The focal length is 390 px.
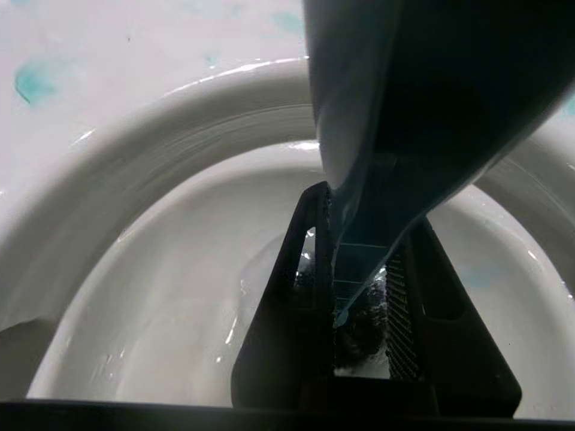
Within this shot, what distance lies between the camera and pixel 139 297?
0.708 ft

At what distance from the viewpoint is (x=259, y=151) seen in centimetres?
19.8

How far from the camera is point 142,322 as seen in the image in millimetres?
222

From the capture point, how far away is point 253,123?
17.8cm

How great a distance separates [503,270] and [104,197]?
204 mm

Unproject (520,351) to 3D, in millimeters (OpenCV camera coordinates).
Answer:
(129, 75, 201)

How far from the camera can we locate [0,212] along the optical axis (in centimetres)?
13.7

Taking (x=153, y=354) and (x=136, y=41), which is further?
(x=153, y=354)

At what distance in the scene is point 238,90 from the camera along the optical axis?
151 millimetres

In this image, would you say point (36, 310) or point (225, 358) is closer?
point (36, 310)

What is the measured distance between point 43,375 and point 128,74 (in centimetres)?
14.4

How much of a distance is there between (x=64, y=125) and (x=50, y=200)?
0.030 metres

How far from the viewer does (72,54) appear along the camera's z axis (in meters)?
0.136

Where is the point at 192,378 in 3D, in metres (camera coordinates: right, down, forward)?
(-0.060, 0.103, 0.246)

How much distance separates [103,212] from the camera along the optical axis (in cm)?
17.4

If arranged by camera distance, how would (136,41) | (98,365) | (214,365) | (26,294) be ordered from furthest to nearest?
1. (214,365)
2. (98,365)
3. (26,294)
4. (136,41)

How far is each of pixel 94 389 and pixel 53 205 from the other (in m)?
0.112
